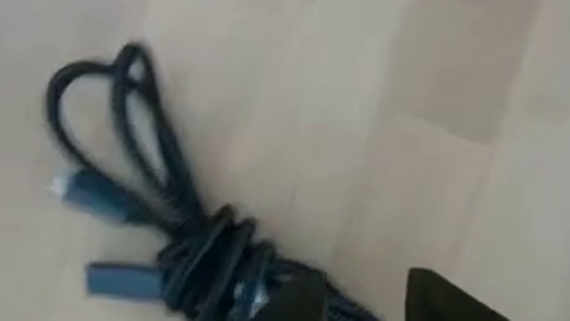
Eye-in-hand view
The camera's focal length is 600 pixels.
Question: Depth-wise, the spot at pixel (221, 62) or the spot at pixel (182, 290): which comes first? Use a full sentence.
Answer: Checking the spot at pixel (221, 62) against the spot at pixel (182, 290), the one with less depth is the spot at pixel (182, 290).

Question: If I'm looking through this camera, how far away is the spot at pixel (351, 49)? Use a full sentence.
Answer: The range from the camera to the spot at pixel (351, 49) is 0.229 m.

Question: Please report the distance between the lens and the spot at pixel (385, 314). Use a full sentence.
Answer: The camera sees the spot at pixel (385, 314) at a depth of 0.223 m.

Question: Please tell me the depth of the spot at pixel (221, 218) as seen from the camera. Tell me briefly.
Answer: The depth of the spot at pixel (221, 218) is 0.213 m.

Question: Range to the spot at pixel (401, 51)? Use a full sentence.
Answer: The camera's distance to the spot at pixel (401, 51) comes out to 0.229 m.

